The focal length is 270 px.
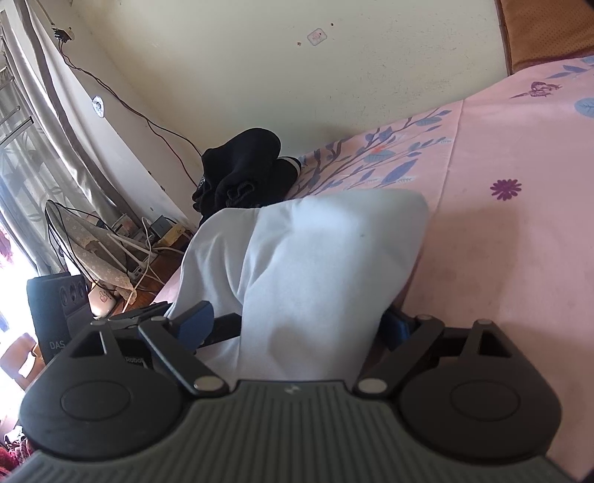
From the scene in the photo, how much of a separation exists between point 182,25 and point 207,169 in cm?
36.7

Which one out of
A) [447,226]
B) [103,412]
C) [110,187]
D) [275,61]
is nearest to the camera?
[103,412]

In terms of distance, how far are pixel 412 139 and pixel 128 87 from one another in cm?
82.2

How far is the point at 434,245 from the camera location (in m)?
0.16

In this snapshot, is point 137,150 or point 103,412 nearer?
point 103,412

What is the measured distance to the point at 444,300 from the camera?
124mm

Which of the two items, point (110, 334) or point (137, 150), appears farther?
point (137, 150)

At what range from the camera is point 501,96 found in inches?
9.02

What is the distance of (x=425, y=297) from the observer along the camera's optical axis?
0.442 ft

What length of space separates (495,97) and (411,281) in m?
0.29

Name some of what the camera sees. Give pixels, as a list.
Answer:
- speaker (56, 308)

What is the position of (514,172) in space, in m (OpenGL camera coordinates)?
(0.162, 0.048, -0.145)

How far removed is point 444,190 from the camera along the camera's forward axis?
19.4 centimetres

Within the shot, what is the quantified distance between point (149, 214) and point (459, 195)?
0.97m

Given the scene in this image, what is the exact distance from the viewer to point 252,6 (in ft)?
1.22

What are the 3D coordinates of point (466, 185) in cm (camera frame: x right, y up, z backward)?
(13.5, 4.0, -17.7)

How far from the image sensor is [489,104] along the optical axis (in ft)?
0.78

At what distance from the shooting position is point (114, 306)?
2.115 ft
